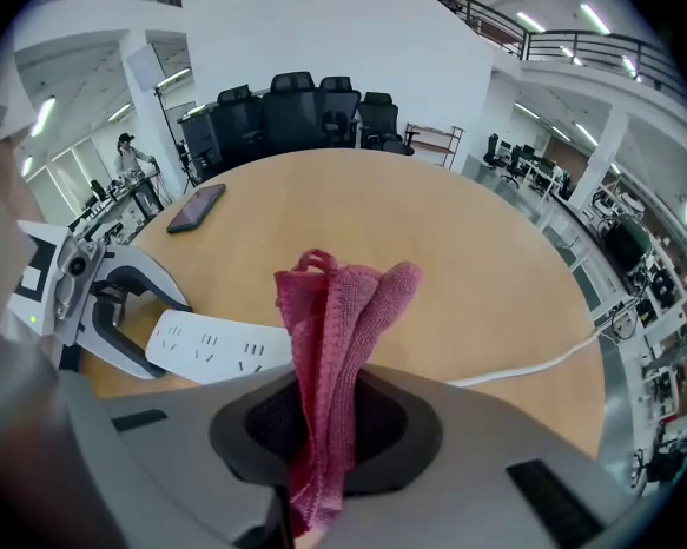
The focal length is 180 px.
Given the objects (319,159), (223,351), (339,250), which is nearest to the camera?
(223,351)

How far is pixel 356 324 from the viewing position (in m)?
0.093

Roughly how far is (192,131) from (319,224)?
220.6cm

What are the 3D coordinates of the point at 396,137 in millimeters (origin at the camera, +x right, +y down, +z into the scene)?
(571, -1426, 1549)

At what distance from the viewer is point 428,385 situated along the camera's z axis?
6.7 centimetres

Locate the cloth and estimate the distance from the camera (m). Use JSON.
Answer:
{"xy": [337, 329], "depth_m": 0.084}

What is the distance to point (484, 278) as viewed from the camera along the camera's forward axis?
209 millimetres

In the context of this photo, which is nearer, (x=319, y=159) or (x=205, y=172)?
(x=319, y=159)

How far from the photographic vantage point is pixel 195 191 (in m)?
0.355

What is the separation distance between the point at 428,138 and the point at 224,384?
2.770 metres

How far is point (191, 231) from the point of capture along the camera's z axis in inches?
9.81

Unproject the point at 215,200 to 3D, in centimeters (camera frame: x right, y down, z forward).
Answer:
(-27.0, -15.6, 30.6)

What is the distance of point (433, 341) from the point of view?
0.159 meters

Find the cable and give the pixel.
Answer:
(534, 368)

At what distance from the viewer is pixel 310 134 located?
1.246m

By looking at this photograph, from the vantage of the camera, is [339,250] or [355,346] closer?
[355,346]

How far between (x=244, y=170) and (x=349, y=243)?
430mm

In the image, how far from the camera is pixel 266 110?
1.050 meters

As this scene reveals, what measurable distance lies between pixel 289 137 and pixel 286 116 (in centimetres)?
17.8

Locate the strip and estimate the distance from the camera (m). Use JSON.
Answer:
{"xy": [218, 346], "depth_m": 0.124}
